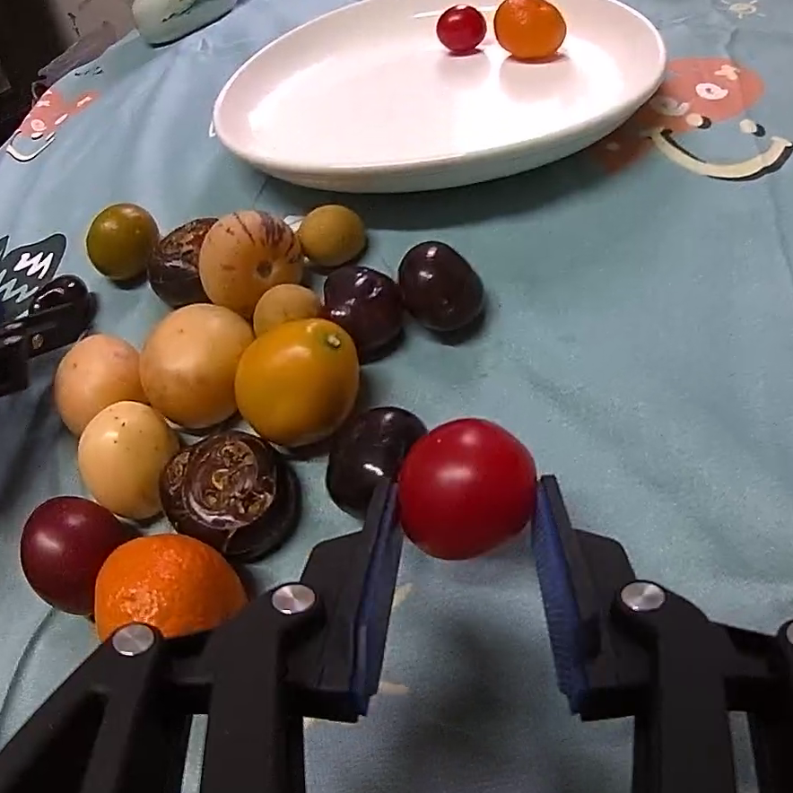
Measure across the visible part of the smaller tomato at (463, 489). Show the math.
Real span: about 2.9 cm
Edge pixels: (398, 489), (535, 489)
Apparent span = 535 - 398 = 137 px
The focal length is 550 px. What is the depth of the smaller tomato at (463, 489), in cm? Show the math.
Distance from the camera = focal length * real span / apparent span = 550 * 2.9 / 137 = 11.6 cm
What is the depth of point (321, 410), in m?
0.154
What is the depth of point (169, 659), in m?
0.062
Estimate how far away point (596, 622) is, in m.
0.073
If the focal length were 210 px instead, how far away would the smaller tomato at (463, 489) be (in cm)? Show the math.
Distance from the camera = focal length * real span / apparent span = 210 * 2.9 / 137 = 4.4 cm
